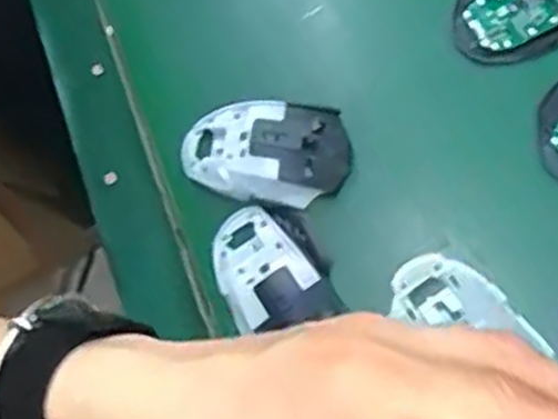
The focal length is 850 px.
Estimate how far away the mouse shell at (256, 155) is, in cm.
57.0
